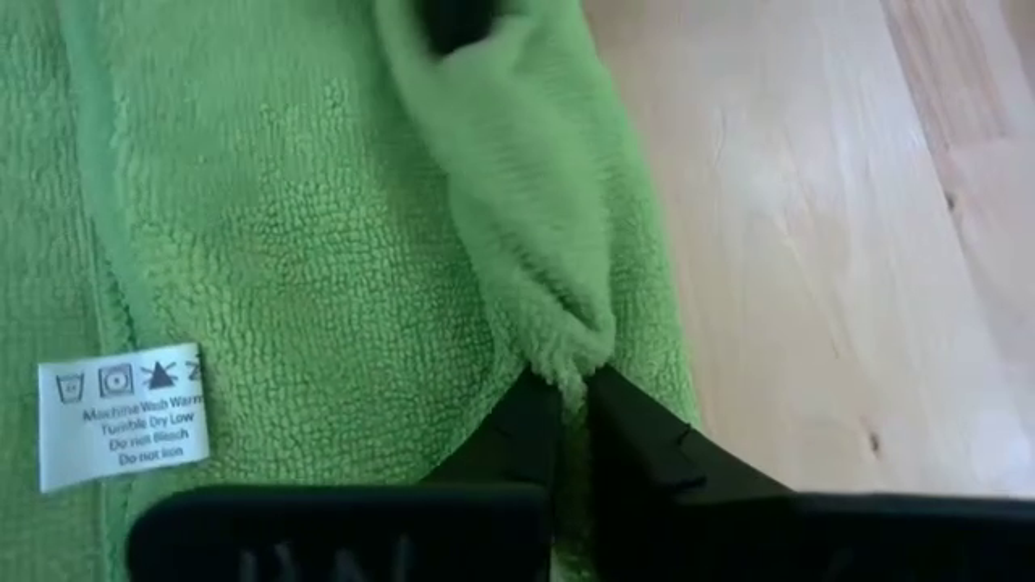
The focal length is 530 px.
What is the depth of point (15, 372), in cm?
10.6
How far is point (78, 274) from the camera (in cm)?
11.1
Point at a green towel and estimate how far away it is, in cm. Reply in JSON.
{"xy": [329, 202], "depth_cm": 11.9}
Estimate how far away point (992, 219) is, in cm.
16.3
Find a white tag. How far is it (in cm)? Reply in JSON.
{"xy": [120, 401], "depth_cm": 10.6}
